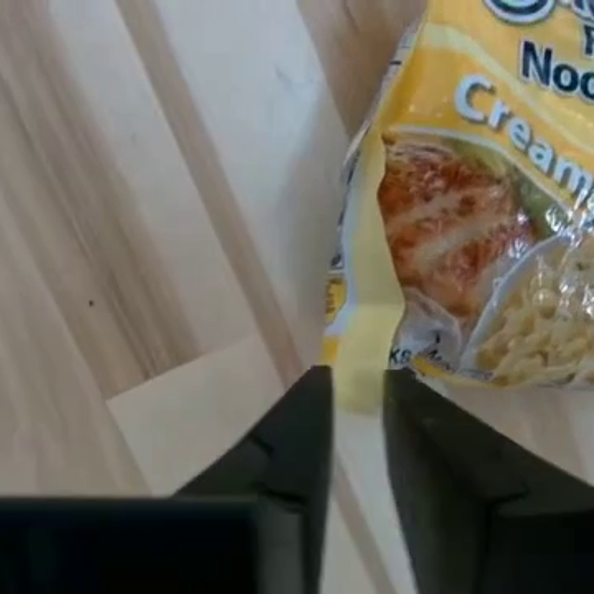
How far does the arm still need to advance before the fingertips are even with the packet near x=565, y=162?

Roughly 0.018 metres

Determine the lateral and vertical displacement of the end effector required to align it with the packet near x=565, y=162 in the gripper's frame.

Right 0.043 metres, then up 0.043 metres

